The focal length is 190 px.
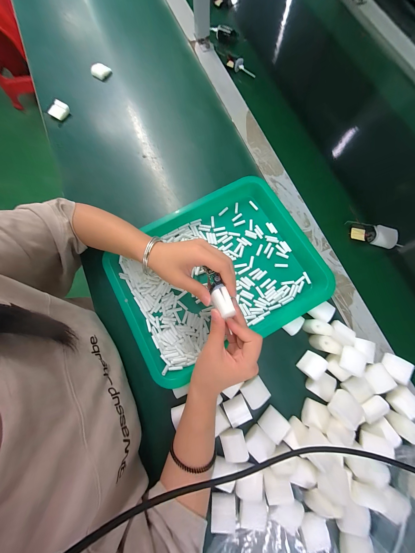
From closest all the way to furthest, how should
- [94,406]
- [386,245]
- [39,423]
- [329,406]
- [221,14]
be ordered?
[39,423], [94,406], [329,406], [386,245], [221,14]

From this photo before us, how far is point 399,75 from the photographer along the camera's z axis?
62.1 centimetres

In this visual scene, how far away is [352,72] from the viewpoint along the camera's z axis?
0.67 m

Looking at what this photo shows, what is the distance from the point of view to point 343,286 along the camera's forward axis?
1.121 ft

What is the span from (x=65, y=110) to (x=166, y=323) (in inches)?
20.14

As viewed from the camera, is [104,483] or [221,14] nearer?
[104,483]

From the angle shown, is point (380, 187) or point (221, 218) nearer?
point (221, 218)

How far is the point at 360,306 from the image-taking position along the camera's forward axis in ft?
1.09

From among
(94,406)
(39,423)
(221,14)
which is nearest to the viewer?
(39,423)

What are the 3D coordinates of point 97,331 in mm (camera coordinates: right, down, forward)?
(-169, 84, 293)

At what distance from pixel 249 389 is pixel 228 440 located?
0.07 metres

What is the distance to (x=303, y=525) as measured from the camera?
25.5 centimetres

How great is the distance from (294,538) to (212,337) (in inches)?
12.66

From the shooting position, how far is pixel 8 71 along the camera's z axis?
126.6cm

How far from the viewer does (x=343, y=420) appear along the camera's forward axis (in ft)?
0.86

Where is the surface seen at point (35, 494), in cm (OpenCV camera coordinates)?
(-12.8, 16.2, 14.2)

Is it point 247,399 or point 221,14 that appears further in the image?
point 221,14

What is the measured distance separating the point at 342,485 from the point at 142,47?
1515mm

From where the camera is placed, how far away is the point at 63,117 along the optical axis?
0.42 meters

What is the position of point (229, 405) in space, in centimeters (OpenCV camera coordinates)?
(3.3, 19.4, 28.7)

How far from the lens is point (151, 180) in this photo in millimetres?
394

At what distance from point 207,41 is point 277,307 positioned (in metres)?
0.66

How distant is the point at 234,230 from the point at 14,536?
1.283 ft
